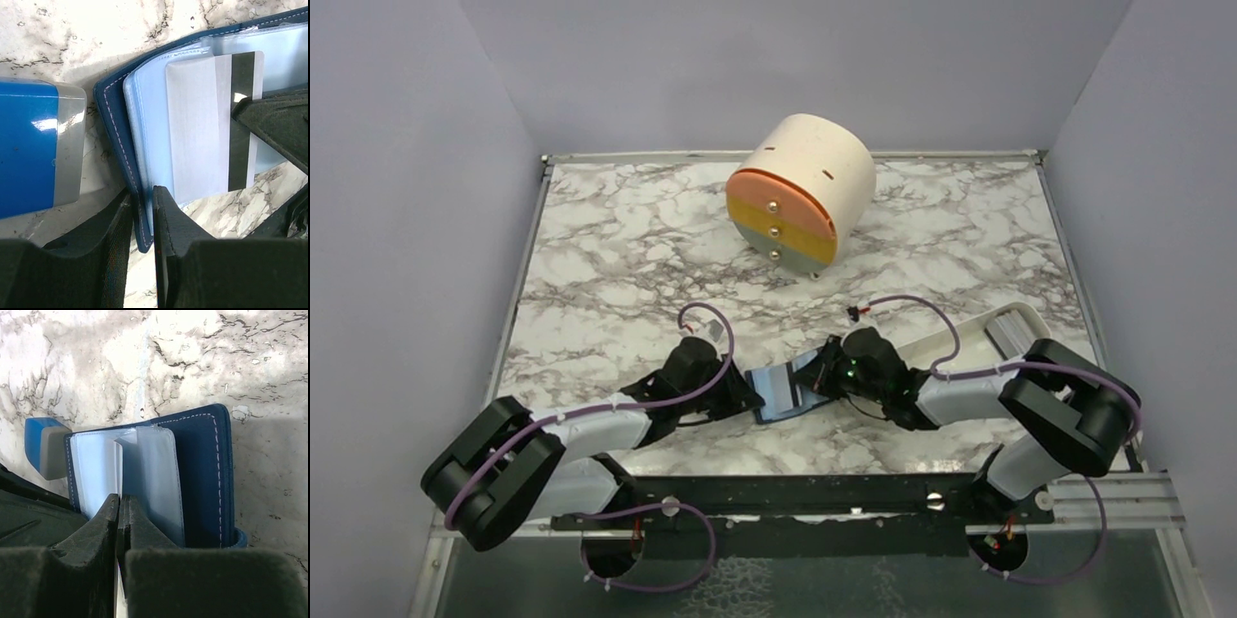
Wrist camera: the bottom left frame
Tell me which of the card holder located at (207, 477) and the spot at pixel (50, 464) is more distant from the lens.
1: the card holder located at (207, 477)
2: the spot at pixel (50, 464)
2
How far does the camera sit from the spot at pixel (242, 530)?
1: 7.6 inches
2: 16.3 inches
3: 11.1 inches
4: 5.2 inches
4
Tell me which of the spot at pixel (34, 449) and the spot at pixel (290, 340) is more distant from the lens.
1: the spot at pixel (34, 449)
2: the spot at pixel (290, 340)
1
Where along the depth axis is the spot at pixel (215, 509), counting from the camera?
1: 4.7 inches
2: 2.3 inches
1
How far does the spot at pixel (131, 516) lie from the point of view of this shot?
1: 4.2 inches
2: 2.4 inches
1
